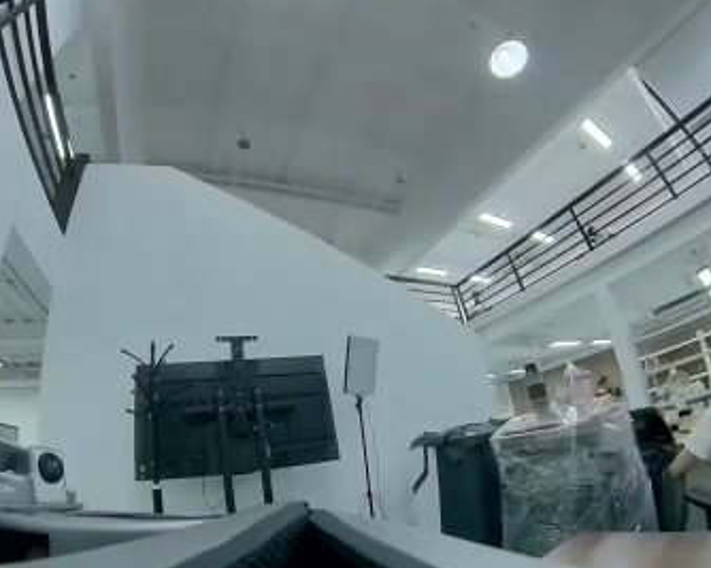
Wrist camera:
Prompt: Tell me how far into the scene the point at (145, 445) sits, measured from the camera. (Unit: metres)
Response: 1.37 m

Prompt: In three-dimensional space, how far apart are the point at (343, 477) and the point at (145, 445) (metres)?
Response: 1.32 m

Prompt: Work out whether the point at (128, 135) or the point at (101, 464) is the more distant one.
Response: the point at (128, 135)

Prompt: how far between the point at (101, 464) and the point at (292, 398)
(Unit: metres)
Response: 1.26 m

